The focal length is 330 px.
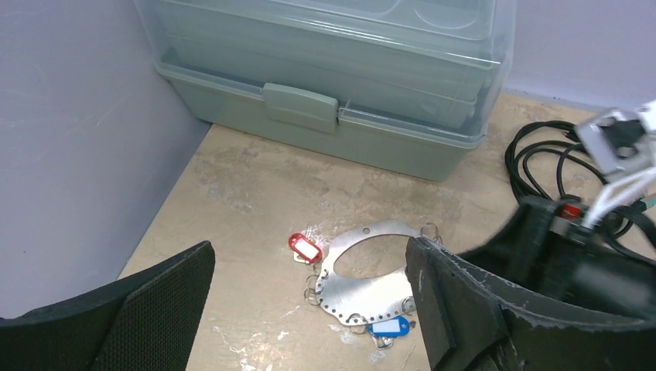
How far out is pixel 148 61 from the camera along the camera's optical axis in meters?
0.418

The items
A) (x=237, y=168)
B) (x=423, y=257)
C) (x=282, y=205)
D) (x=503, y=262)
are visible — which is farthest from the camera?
(x=237, y=168)

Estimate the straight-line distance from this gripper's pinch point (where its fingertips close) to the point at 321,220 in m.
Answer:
0.299

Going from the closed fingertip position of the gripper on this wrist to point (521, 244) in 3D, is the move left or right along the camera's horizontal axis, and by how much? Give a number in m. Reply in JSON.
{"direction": "right", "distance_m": 0.120}

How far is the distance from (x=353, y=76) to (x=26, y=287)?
0.399m

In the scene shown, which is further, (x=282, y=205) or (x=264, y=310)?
(x=282, y=205)

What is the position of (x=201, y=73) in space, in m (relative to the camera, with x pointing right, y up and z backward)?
(-0.165, 0.144, -0.413)

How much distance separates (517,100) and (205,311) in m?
0.570

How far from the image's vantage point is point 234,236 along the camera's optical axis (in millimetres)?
435

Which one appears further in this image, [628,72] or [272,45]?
[628,72]

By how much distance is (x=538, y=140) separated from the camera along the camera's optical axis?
51.1 centimetres

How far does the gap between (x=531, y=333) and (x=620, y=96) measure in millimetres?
682

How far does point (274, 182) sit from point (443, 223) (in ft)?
0.790

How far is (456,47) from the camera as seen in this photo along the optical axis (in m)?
0.304

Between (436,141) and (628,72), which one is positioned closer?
(436,141)

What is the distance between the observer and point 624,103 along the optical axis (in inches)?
21.83

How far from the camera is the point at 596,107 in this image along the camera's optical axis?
55.8cm

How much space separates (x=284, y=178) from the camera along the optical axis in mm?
479

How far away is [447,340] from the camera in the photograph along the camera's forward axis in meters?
0.100

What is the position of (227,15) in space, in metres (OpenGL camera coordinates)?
(-0.113, 0.184, -0.352)

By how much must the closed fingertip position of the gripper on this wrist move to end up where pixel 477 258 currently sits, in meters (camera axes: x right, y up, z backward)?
(0.108, -0.024, -0.081)

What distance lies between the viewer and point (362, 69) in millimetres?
346

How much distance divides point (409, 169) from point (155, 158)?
1.172 feet

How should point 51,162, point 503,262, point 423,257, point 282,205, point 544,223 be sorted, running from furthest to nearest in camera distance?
point 282,205 → point 51,162 → point 503,262 → point 544,223 → point 423,257

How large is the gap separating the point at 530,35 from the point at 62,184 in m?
0.652

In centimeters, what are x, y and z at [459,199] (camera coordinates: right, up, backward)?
(17.5, -1.6, -46.2)

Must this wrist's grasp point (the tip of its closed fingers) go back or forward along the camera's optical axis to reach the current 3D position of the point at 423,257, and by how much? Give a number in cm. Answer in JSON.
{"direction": "back", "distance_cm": 2.2}
